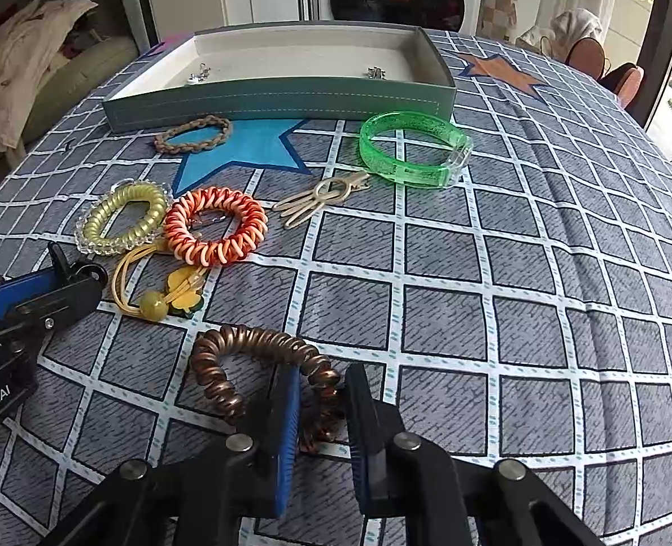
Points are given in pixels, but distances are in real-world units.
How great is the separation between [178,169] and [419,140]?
166mm

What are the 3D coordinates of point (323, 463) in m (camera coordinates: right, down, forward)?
(-0.004, 0.067, 0.109)

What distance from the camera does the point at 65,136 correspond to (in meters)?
0.273

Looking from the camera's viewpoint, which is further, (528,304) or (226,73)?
(226,73)

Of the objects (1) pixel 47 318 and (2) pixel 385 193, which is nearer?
(1) pixel 47 318

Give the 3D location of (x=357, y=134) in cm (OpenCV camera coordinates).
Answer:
(1.6, -9.7, 23.0)

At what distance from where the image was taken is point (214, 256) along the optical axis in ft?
0.482

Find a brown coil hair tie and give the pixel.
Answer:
[250, 344]

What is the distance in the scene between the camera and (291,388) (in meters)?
0.098

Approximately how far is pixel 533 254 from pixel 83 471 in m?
0.238

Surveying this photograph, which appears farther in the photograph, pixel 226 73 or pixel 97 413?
pixel 226 73

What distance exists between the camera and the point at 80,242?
6.37 inches

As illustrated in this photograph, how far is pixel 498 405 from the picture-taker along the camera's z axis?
0.120 metres

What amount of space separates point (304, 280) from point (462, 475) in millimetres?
108

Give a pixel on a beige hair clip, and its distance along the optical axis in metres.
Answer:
[323, 195], 0.185 metres

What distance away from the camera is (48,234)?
0.176m

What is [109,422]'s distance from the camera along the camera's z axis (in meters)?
0.112

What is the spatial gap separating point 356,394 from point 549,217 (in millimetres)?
170

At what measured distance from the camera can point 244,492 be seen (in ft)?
0.199
